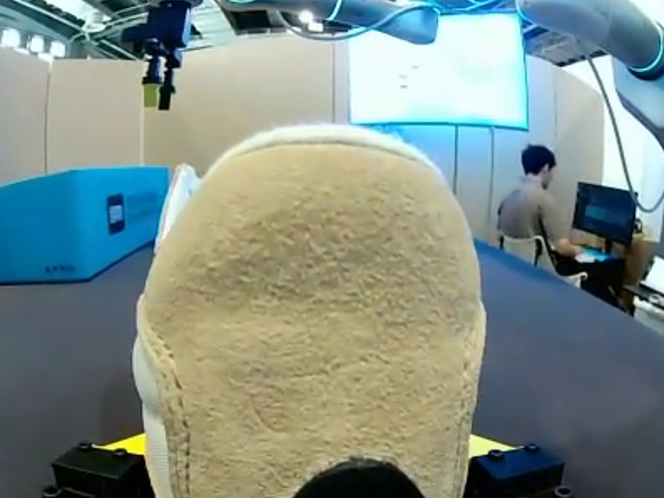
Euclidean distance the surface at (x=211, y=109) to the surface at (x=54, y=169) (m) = 1.25
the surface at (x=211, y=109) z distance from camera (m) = 2.34
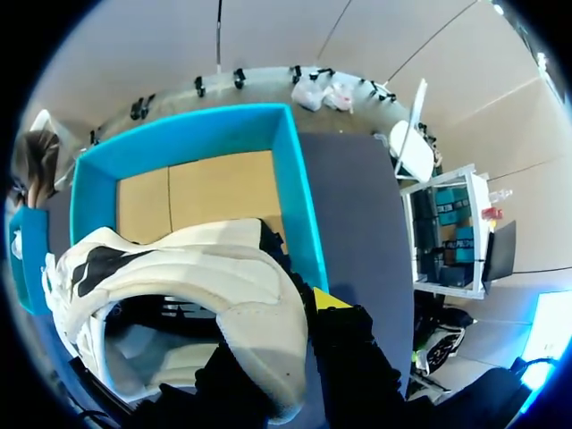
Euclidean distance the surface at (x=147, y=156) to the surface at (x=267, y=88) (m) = 1.41
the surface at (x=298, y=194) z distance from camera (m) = 0.24
